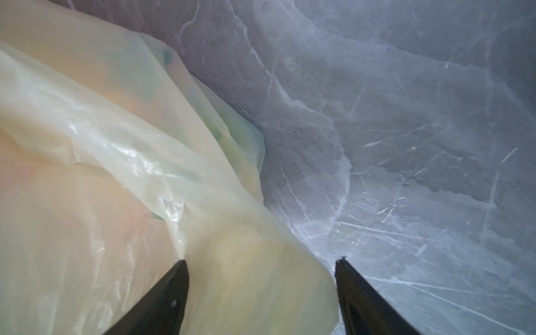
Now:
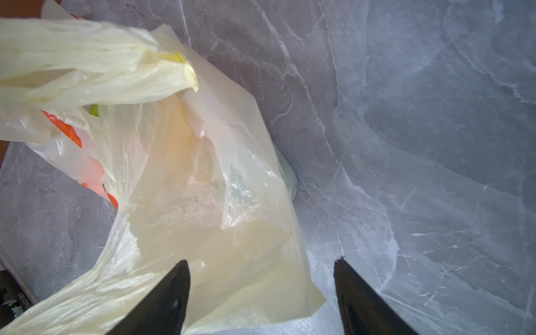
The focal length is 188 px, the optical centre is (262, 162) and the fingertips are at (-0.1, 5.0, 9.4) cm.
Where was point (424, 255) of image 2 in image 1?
[379, 167]
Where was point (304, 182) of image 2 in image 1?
[234, 111]
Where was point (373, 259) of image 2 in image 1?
[323, 185]
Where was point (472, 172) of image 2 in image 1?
[431, 47]
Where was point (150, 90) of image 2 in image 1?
out of view
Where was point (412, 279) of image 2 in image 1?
[368, 197]
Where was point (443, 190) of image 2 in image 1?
[397, 80]
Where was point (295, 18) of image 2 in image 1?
out of view
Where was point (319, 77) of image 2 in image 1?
out of view
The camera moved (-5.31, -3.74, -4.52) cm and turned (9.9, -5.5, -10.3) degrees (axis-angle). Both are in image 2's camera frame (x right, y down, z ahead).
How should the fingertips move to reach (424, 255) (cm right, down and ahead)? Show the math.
Same point in image 1: (379, 167)
Lens distortion: small, but non-square pixels can throw off triangulation
Depth by eye ~ 17.7 cm
Right of the camera ~ 15.3 cm
Down from the camera ~ 8.3 cm
From the fingertips = (right, down, depth) - fingertips = (15.3, 8.3, 17.7) - (-0.1, 5.0, 9.4) = (15.4, 3.3, 8.3) cm
Between the fingers? no
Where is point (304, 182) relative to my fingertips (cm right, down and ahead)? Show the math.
Same point in image 1: (234, 111)
Lens distortion: small
With the camera's turn undone = (234, 111) rotated by (-9.9, 5.5, 10.3) degrees = (259, 142)
Disparity in x = 259 - 304 = -45 px
Pixels from centre = 259 - 262 = -3 px
Depth = (focal length * move right - pixels from centre * move ahead) / disparity = (188 * (-5.31) - (-3) * (-4.52)) / (-45) = (-998.28 - 13.56) / (-45) = -1011.84 / (-45) = 22.5 cm
Right of the camera ~ 5.1 cm
Down from the camera ~ 2.2 cm
From the fingertips = (right, down, depth) - fingertips = (5.1, 2.2, 22.5) - (-0.1, 5.0, 9.4) = (5.2, -2.8, 13.1) cm
Between the fingers? no
